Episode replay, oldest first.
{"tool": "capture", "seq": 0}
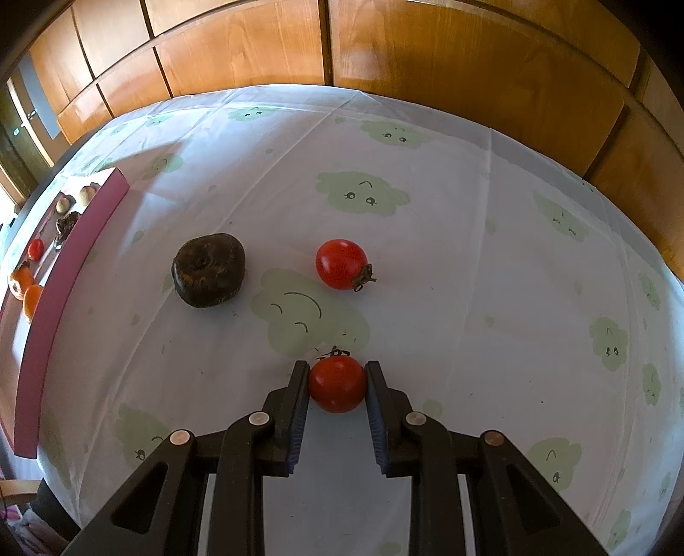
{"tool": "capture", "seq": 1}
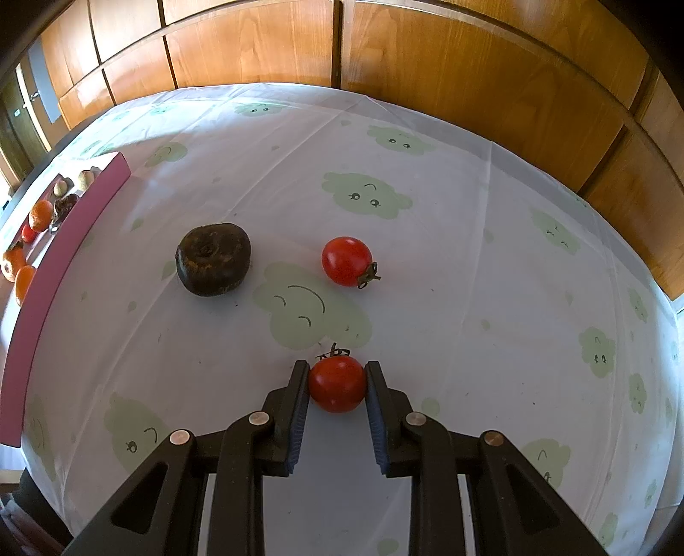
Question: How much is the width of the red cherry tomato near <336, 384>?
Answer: 0.026 m.

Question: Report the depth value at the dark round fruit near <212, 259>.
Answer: 0.123 m.

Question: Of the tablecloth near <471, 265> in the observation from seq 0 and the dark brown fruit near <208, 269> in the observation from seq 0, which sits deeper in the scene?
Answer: The tablecloth.

